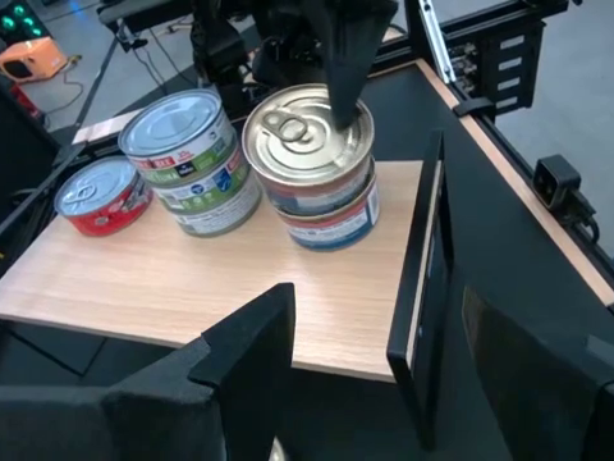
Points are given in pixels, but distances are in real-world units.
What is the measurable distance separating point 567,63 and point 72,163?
7.731ft

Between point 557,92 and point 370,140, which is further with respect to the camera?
point 557,92

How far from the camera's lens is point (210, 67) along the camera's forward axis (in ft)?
2.424

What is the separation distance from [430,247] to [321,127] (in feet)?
0.372

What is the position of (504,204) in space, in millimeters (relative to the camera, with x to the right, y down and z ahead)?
(242, -32, 489)

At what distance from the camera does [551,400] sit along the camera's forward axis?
65mm

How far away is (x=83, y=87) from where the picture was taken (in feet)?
12.322

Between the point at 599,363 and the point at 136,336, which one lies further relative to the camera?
the point at 136,336

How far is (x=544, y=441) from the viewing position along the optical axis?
0.067 m

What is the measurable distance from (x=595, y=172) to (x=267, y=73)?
1.723 metres

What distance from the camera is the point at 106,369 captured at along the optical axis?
50.2 centimetres

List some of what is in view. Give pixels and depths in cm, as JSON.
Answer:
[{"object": "red tin", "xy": [104, 199], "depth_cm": 41.0}]

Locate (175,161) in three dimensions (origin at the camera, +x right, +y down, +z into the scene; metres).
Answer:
(-0.096, -0.051, 0.315)

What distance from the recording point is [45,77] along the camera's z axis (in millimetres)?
4184

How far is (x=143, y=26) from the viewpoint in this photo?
3.639 ft

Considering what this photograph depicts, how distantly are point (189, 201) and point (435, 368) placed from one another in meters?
0.270

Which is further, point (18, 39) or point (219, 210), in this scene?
point (18, 39)

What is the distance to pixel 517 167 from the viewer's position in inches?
20.49
